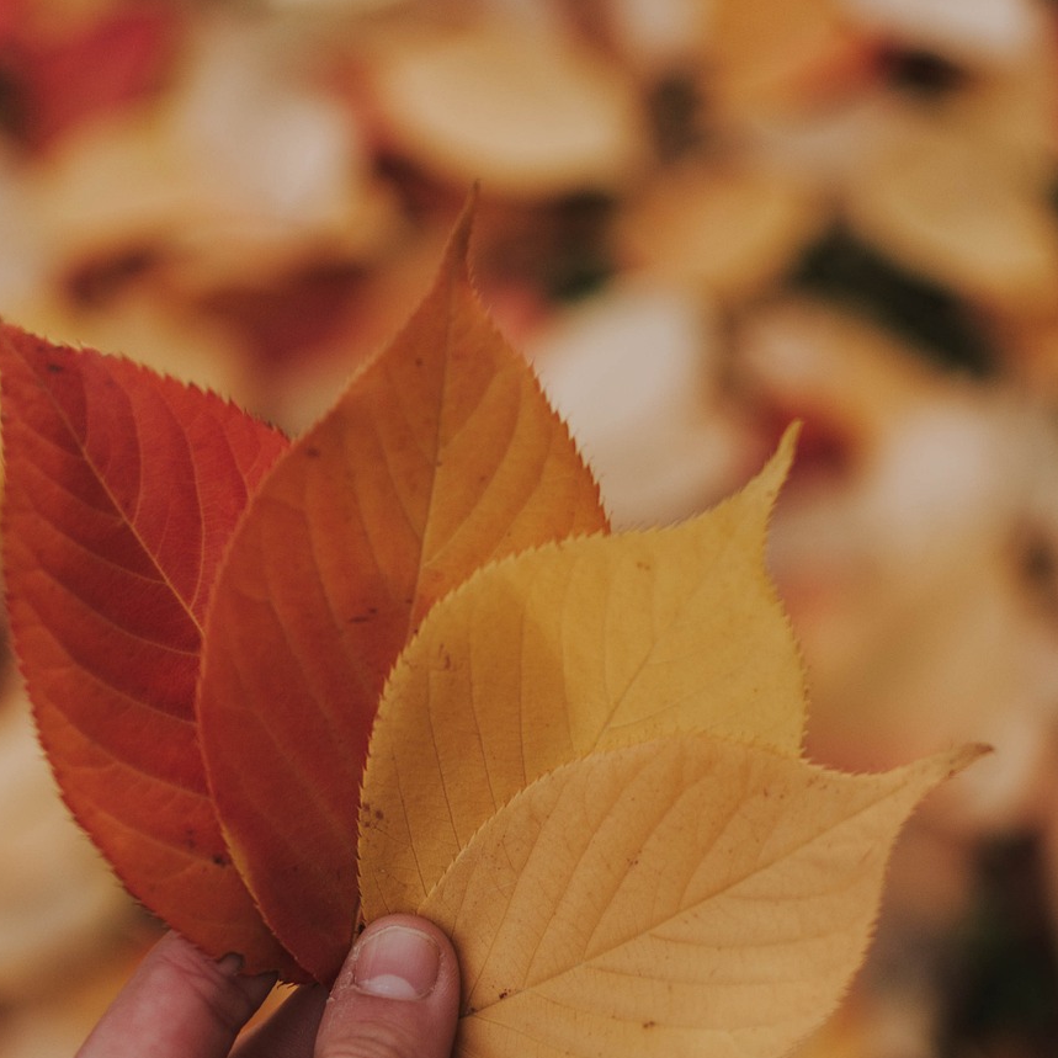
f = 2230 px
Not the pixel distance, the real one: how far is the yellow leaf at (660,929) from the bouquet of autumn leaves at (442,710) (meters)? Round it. I get 0.05m.
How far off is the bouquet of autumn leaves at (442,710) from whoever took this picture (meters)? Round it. 0.37m.
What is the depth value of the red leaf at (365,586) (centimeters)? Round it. That's 38cm.
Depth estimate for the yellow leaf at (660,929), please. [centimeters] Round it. About 37cm from the camera.
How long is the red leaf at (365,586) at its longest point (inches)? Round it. close to 5in
